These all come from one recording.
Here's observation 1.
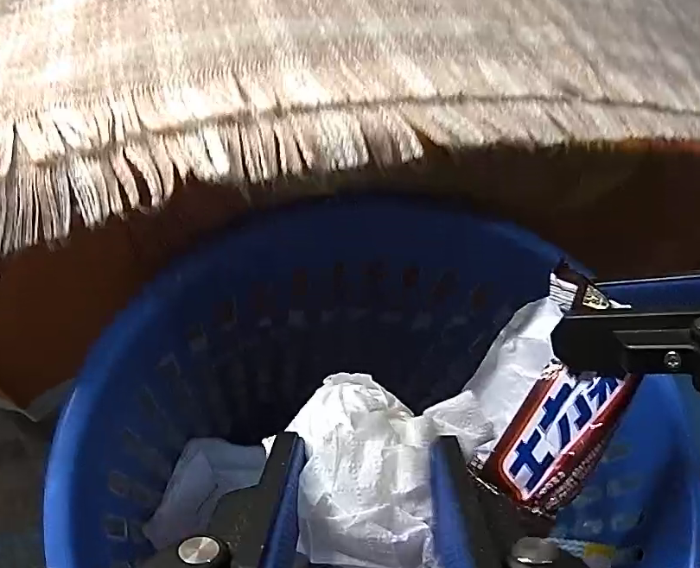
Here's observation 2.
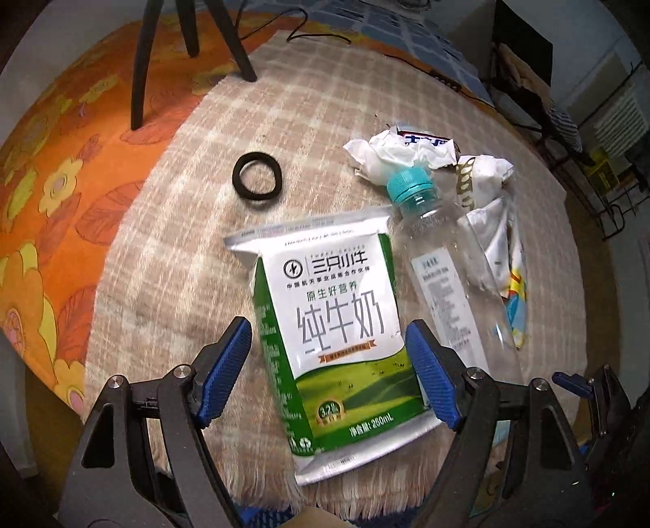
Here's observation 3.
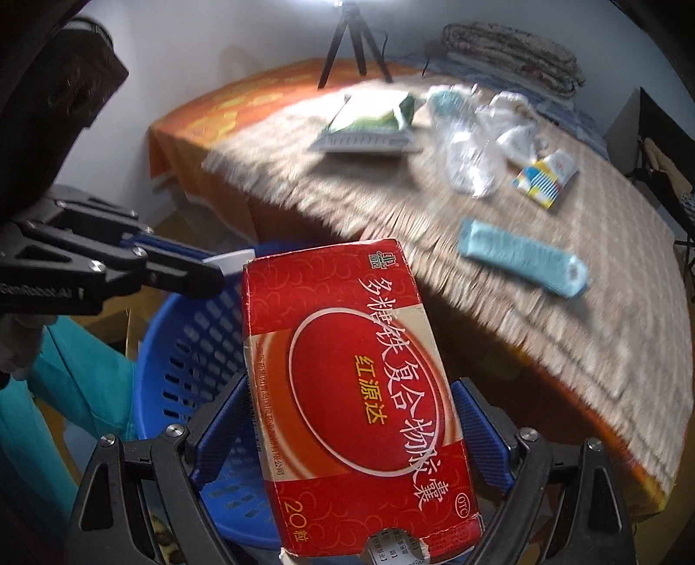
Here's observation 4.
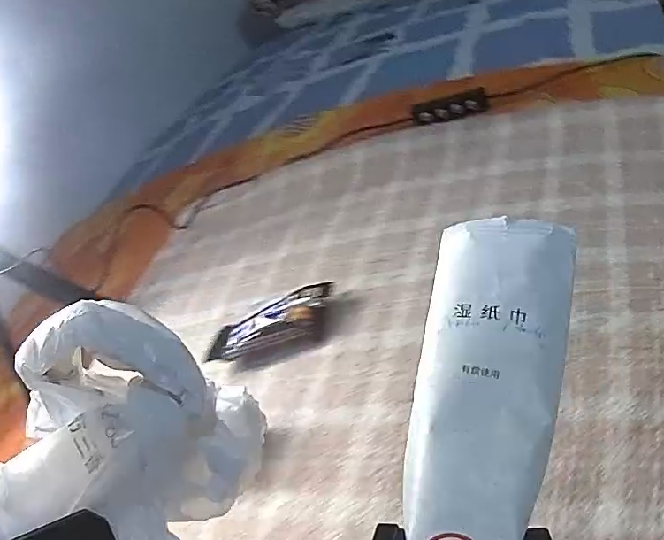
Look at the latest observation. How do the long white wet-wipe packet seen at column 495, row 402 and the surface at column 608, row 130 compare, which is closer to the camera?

long white wet-wipe packet seen at column 495, row 402

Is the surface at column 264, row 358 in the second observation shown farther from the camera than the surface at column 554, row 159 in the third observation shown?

Nope.

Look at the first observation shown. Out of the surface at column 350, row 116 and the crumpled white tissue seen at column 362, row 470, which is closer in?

crumpled white tissue seen at column 362, row 470

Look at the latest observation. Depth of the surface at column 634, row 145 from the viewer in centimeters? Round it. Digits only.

32

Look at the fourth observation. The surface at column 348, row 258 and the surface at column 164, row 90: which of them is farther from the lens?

surface at column 164, row 90

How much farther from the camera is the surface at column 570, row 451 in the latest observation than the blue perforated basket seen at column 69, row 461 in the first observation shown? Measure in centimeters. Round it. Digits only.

5

